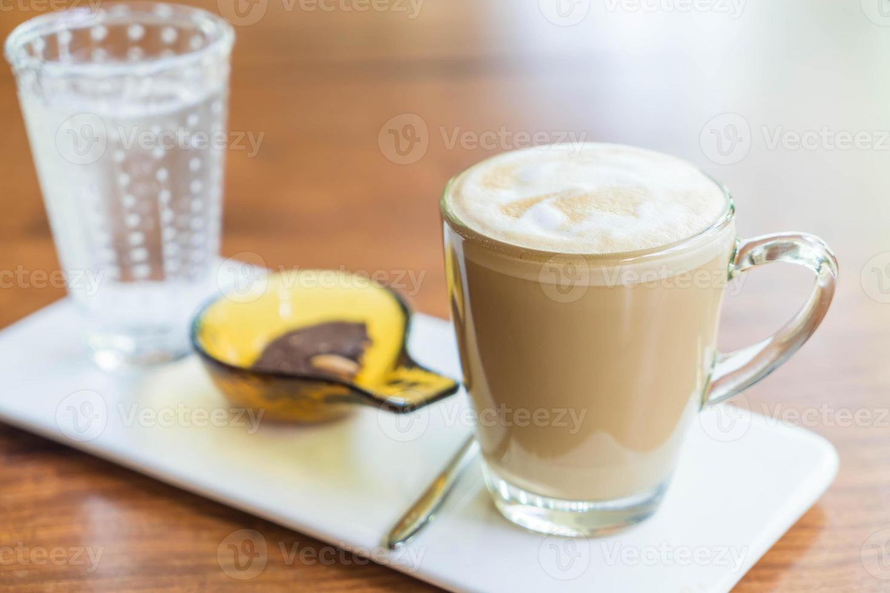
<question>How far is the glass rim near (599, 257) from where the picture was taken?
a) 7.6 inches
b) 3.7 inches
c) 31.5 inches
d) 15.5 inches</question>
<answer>d</answer>
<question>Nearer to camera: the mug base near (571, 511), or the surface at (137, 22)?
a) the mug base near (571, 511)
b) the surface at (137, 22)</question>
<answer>a</answer>
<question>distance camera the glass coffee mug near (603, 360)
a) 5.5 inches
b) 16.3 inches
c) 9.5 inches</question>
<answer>b</answer>
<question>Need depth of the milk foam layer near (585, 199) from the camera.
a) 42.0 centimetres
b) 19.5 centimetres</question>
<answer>a</answer>
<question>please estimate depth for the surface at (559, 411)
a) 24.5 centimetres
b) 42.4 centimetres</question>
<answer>b</answer>
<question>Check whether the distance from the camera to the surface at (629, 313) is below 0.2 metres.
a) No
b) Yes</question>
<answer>a</answer>
